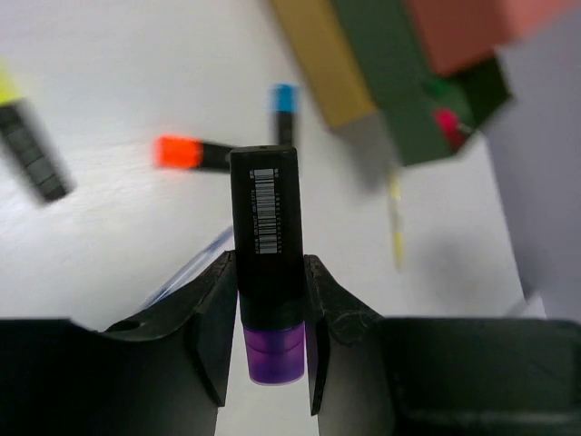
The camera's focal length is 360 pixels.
Operator: Depth comparison between the point at (495, 222) and the point at (160, 121): which is farther? Answer in a sentence.
Robot: Between the point at (160, 121) and the point at (495, 222), the one that lies farther from the camera is the point at (495, 222).
Operator: How much further from the camera does the point at (573, 218) appear to be than the point at (54, 315)? Answer in a sentence.
Robot: Subtracting the depth of the point at (54, 315) from that of the point at (573, 218) gives 36.1 cm.
Operator: Of the point at (77, 258) and the point at (566, 280), which has the smaller depth? Answer in a sentence.
Robot: Depth-wise, of the point at (77, 258) and the point at (566, 280), the nearer is the point at (77, 258).
Operator: How far off is the point at (146, 291) from whoever took this picture? Answer in a sentence.
Robot: The point at (146, 291) appears at a camera distance of 30.8 cm.
